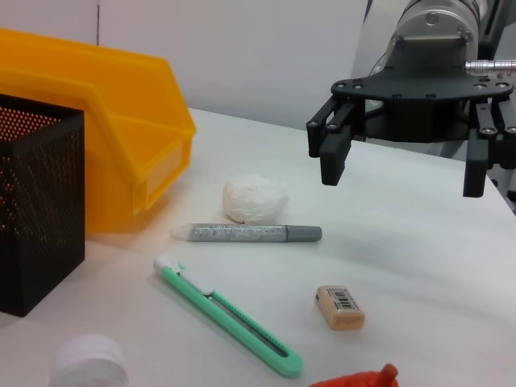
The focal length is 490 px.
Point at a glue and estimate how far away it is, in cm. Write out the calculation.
Location: (251, 232)
Opposite edges: (172, 233), (322, 233)
Size in the image = 322 - 172 = 150 px
True size ≈ 12.8 cm
Depth = focal length · true size / size in the image = 490 · 12.8 / 150 = 41.8 cm
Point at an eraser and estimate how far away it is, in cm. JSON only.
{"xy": [340, 306], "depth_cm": 32.9}
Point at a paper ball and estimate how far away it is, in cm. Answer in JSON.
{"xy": [254, 199], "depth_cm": 44.9}
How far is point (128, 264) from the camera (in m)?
0.36
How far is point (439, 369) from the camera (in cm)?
30.7
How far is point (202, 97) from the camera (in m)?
0.80
